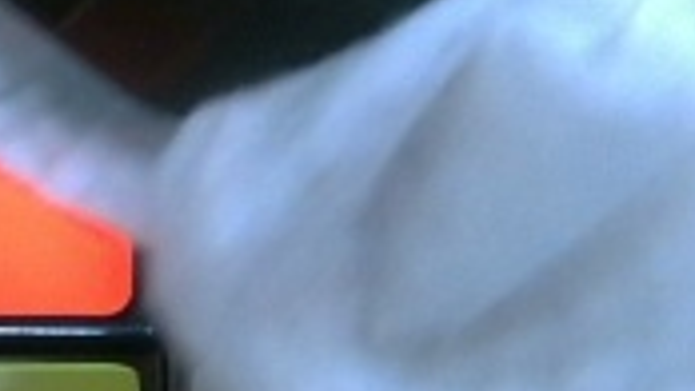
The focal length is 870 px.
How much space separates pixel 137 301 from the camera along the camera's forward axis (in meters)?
0.053

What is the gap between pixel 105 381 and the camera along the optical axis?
0.055 m

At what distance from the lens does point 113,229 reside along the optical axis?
0.055 meters

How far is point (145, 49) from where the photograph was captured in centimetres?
4.7

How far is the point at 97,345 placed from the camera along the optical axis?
0.170 ft

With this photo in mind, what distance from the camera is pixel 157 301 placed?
53 mm
